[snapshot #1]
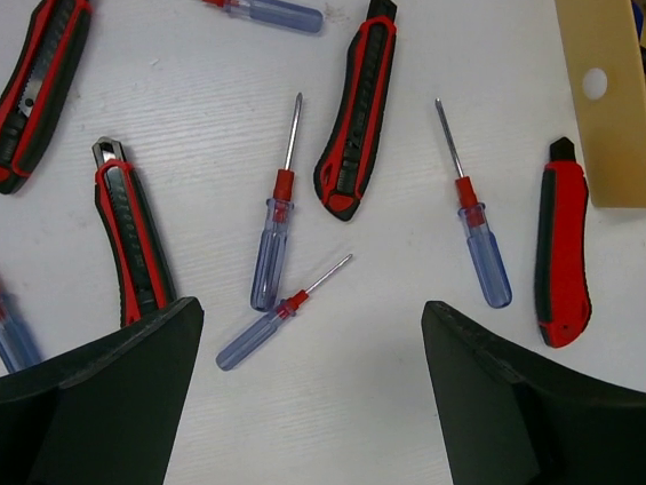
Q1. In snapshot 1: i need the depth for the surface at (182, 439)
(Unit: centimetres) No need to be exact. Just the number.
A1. 33

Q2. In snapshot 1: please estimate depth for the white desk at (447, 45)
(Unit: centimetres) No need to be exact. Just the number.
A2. 34

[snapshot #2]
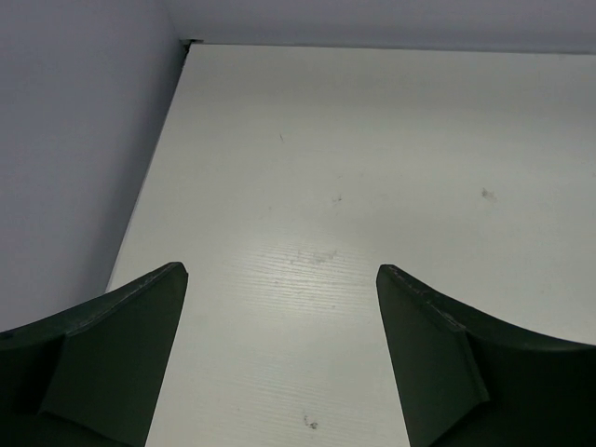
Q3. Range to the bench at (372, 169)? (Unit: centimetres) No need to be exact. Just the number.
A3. 51

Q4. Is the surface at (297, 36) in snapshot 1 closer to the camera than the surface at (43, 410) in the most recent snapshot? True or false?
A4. False.

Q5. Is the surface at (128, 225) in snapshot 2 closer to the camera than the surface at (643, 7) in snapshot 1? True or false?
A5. False.

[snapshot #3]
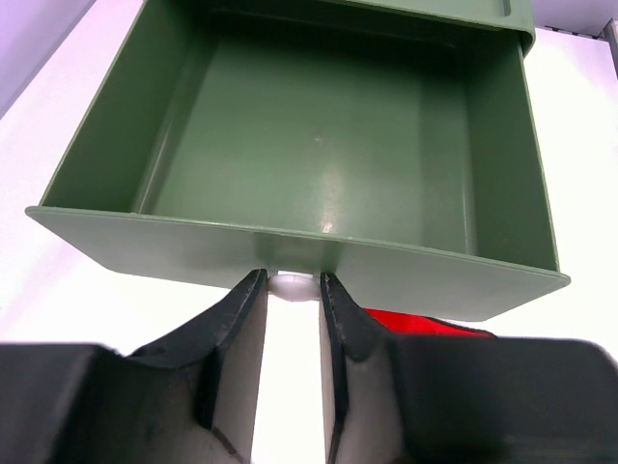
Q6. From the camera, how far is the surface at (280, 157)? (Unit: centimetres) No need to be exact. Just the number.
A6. 21

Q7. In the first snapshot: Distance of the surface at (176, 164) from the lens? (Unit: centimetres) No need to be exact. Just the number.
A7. 32

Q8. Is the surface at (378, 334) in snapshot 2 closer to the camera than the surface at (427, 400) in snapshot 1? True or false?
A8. False.

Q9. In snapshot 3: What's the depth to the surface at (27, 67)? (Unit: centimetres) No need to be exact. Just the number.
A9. 44

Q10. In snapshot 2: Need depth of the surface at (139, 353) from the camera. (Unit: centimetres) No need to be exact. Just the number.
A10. 11

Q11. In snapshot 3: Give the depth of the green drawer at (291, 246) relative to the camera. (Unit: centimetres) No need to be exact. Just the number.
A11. 12

